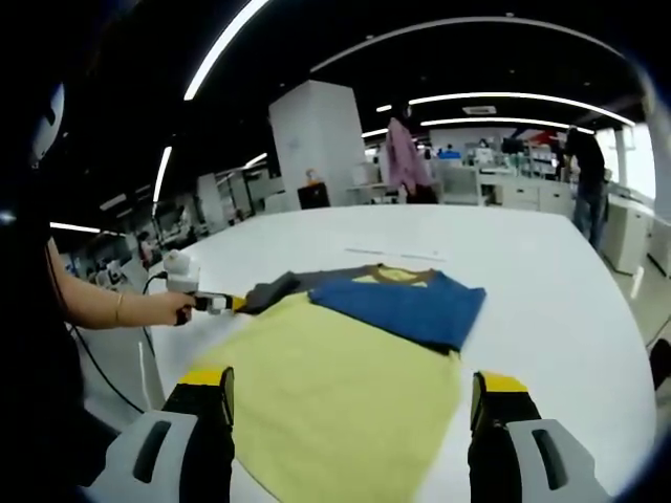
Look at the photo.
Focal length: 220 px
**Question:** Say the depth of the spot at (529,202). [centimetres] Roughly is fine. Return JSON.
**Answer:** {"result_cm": 154}

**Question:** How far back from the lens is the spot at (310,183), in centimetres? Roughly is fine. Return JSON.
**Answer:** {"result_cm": 291}

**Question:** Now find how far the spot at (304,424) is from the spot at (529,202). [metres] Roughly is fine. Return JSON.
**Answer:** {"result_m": 2.39}

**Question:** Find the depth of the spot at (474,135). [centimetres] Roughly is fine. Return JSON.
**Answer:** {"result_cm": 444}

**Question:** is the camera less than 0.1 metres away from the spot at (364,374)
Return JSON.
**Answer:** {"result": false}

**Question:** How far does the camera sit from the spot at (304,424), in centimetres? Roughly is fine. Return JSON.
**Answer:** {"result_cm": 19}

